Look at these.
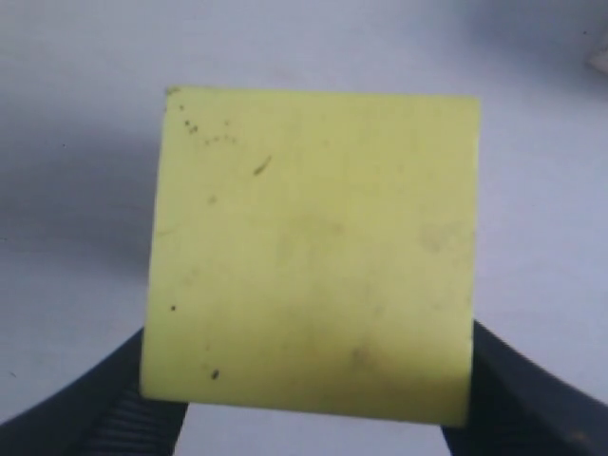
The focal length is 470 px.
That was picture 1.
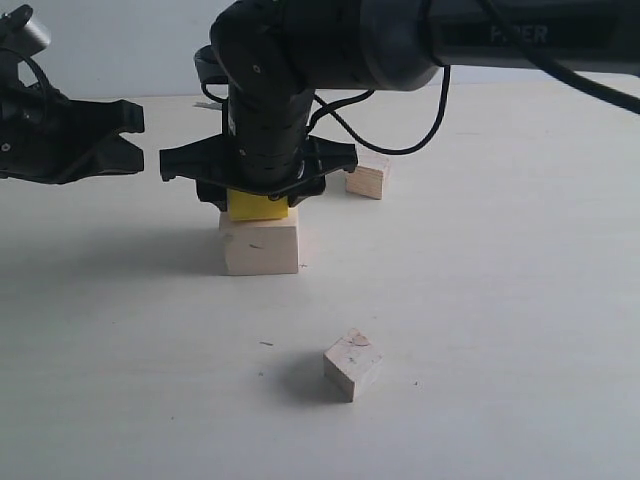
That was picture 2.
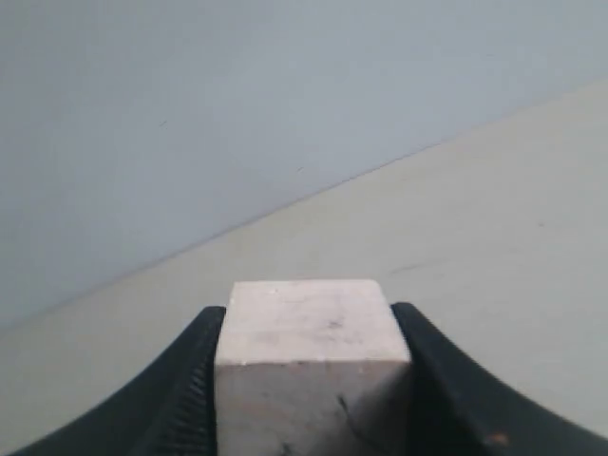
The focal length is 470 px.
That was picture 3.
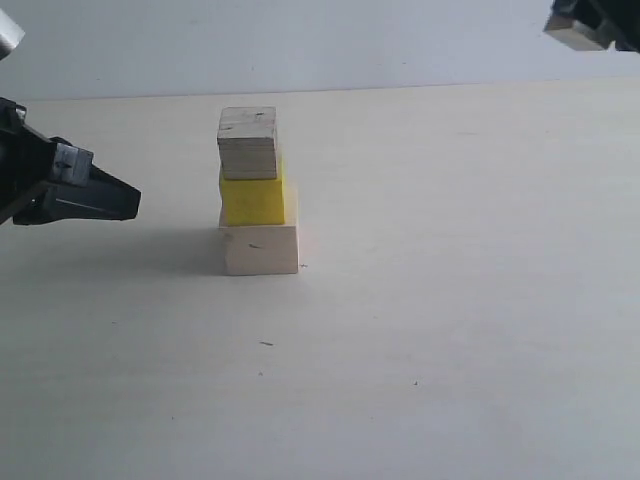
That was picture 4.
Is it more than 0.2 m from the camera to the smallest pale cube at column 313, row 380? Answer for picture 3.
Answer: No
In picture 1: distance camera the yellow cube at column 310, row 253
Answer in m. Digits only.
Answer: 0.083
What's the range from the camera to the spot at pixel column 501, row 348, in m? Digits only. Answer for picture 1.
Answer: 0.088
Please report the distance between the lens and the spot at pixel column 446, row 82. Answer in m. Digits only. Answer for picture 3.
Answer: 0.455
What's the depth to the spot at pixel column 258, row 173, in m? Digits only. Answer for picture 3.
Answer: 0.517
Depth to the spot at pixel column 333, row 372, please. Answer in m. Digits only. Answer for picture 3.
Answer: 0.091
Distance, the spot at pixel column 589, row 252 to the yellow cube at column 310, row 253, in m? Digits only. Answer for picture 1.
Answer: 0.187
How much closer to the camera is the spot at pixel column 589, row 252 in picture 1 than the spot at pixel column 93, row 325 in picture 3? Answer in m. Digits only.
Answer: 0.373
